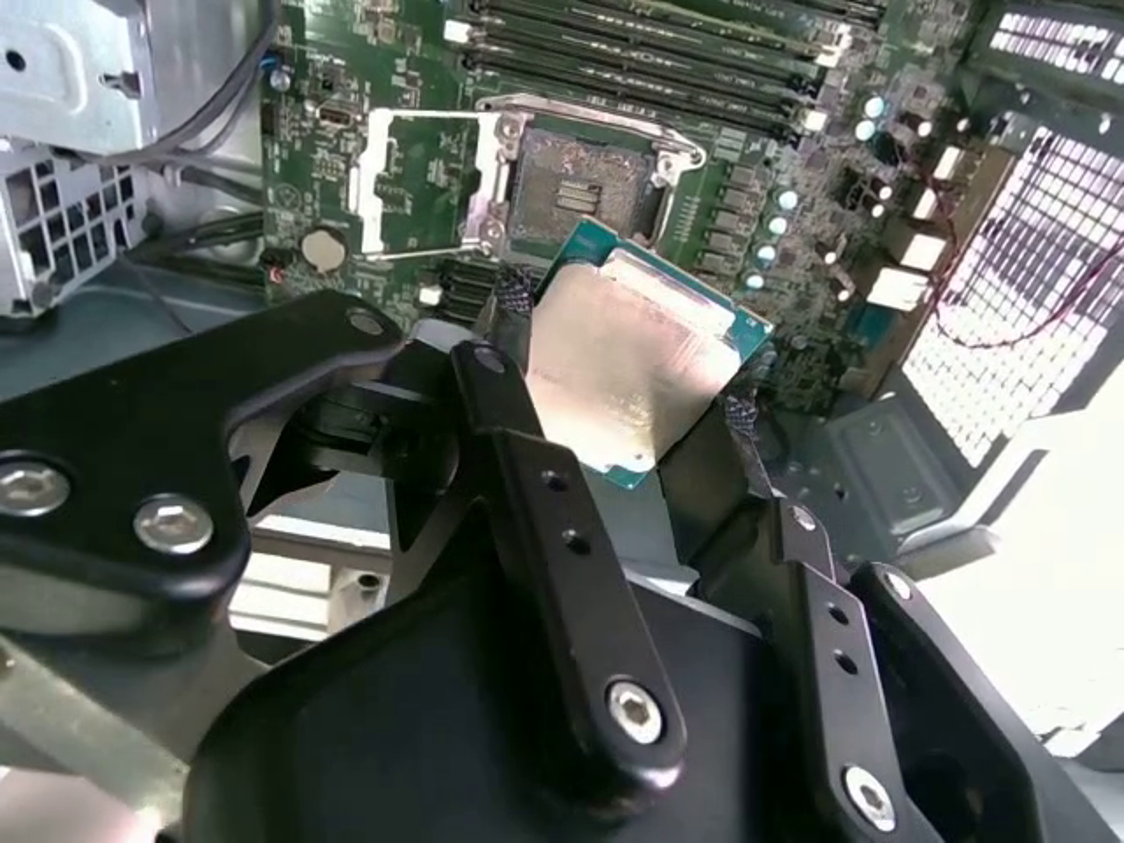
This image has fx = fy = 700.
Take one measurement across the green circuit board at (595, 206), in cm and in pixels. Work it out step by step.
True size ≈ 26.8 cm
Edges: (267, 206), (847, 206)
Size in pixels = 847 − 267 = 580 px
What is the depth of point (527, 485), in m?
0.08
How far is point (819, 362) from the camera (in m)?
0.37
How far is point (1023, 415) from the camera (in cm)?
24.3
